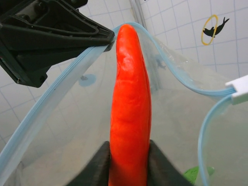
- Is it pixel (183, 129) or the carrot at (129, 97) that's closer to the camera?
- The carrot at (129, 97).
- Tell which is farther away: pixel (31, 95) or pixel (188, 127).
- Pixel (31, 95).
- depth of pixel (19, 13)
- 11.3 centimetres.
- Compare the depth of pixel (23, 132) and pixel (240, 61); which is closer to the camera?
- Pixel (23, 132).
